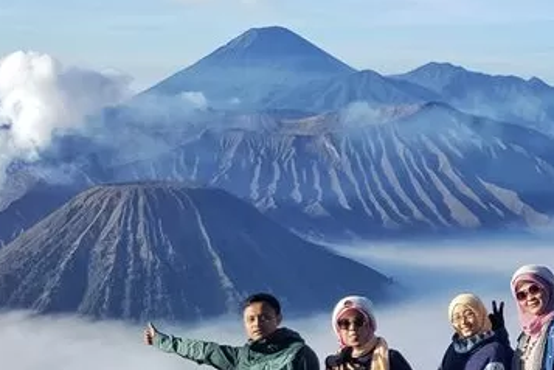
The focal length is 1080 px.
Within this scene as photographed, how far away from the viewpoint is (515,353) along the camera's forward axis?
17.5 feet

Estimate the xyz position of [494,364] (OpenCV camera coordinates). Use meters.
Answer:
(1.08, 0.89, 5.25)

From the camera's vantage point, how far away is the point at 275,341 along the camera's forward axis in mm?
5647

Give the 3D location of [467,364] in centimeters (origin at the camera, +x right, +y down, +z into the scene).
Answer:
(96, 90, 533)

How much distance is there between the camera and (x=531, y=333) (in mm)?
5279

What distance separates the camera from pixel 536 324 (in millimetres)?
5265

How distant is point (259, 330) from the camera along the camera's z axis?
561cm

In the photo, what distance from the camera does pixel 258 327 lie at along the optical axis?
18.4 feet

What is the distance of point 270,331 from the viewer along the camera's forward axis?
5.64 meters

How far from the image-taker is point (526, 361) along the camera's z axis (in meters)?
5.25

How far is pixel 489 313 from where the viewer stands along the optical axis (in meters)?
5.43

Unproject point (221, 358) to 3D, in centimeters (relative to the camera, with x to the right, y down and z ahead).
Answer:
(-30, 93, 578)
